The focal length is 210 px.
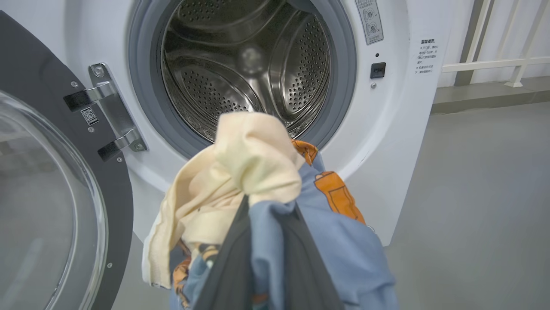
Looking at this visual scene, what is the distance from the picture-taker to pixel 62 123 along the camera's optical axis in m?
0.217

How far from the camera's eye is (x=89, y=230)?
0.235 m

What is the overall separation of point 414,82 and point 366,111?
0.254ft

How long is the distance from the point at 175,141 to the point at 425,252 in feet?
2.061

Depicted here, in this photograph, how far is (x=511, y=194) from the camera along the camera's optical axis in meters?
0.631

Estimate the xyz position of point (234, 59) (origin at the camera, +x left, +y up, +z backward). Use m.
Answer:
(0.113, 0.255, -0.594)

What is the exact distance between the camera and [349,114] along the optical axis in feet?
1.141

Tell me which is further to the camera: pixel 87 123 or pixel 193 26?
pixel 193 26

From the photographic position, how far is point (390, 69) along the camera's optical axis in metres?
0.310

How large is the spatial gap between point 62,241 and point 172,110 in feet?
0.723

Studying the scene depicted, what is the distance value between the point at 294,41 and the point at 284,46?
0.091 feet

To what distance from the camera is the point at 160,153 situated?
1.146 ft

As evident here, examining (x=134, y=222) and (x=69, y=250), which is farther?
(x=134, y=222)

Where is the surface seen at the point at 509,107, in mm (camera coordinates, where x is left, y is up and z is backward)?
(-1342, 247, -1139)

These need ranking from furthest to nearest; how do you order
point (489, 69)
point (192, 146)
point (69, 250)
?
point (489, 69), point (192, 146), point (69, 250)

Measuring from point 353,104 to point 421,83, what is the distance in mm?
100

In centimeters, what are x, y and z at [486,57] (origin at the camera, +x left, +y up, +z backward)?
(-126.7, 55.7, -119.6)

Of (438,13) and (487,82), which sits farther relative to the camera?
(487,82)

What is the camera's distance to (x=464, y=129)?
1002mm

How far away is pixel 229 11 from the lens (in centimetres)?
50.3

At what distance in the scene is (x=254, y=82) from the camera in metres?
0.627

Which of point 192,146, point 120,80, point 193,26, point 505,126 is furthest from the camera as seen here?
point 505,126

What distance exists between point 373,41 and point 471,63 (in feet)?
4.537
